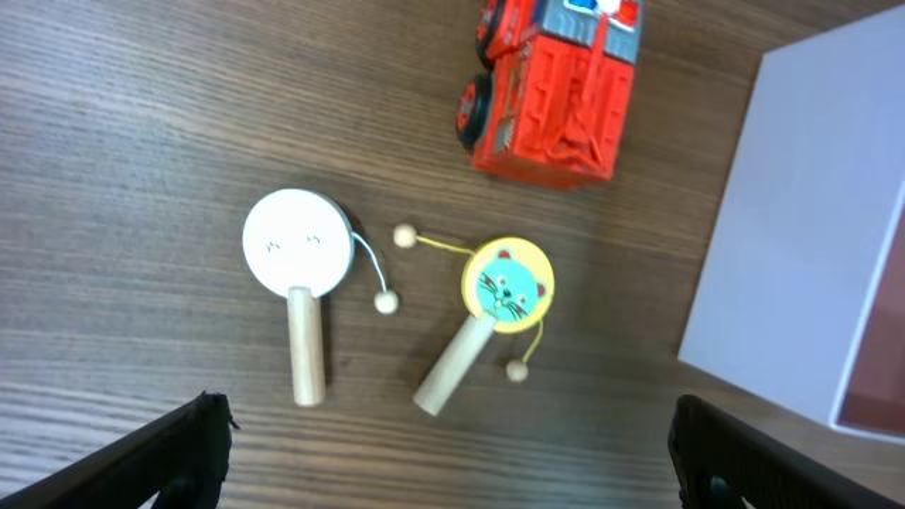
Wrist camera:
To line the gripper up with the yellow cat-face rattle drum at (x=506, y=276), it needs to move 1 inch right.
The red toy truck lies ahead of the gripper tips, along the gripper axis, by 4 inches.
Looking through the camera, the yellow cat-face rattle drum at (x=506, y=276) is about 9 inches away.
Centering the claw on the red toy truck means moving it 1 inch right and 2 inches up.
